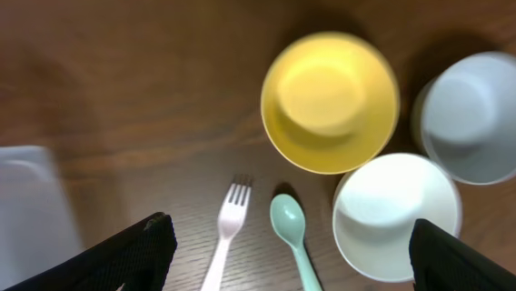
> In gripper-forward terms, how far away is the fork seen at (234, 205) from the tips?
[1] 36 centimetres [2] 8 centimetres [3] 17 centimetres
3
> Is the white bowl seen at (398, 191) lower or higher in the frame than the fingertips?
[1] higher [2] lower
1
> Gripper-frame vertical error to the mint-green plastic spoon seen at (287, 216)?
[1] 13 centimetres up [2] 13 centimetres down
2
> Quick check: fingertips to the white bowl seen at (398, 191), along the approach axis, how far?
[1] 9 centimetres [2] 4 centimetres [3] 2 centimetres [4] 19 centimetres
4
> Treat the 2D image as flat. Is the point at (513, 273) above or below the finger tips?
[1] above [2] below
2
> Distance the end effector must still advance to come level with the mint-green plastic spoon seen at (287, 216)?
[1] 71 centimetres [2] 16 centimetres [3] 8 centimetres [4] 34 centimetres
2
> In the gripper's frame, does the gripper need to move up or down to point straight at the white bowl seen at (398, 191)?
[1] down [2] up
1
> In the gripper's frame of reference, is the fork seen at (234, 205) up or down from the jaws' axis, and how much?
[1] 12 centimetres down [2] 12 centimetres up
1
